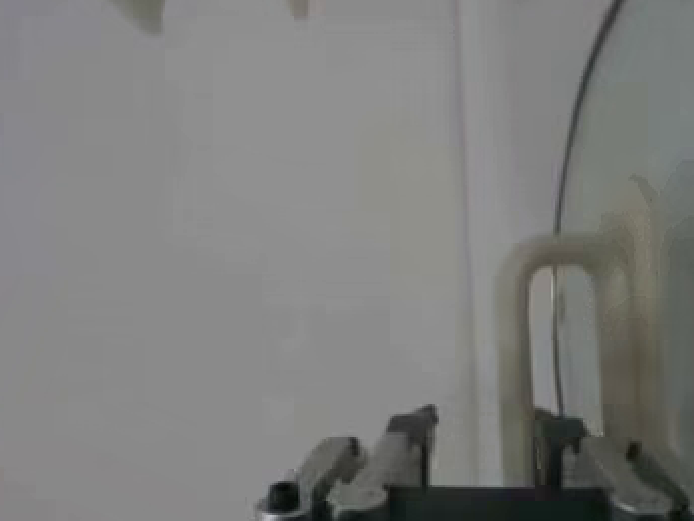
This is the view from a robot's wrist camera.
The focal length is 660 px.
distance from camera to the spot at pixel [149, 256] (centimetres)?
I'd say 56.9 cm.
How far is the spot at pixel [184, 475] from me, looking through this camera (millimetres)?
578 mm.
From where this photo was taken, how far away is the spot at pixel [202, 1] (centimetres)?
55.6 cm from the camera.
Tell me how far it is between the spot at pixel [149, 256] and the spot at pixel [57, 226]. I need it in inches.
My estimate is 2.9 in.
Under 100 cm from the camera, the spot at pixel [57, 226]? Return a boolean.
True
